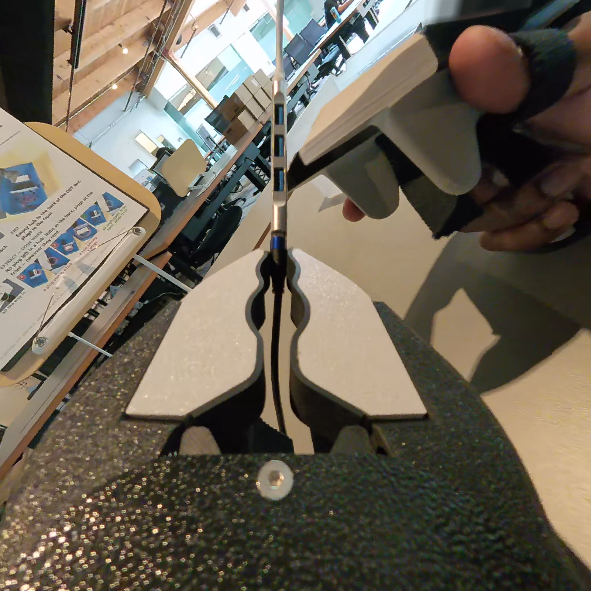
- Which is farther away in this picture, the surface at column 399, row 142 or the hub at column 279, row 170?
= hub at column 279, row 170
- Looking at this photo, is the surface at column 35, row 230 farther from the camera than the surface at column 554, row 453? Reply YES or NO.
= YES.
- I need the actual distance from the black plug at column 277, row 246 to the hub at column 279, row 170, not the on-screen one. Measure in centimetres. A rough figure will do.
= 4
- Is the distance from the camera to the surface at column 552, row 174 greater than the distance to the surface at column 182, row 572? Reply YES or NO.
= YES.
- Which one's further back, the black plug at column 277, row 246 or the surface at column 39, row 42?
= surface at column 39, row 42
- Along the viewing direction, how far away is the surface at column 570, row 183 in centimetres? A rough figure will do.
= 14
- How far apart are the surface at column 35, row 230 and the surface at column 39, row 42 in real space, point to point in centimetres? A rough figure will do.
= 358
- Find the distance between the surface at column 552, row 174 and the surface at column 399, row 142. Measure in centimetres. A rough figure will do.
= 9
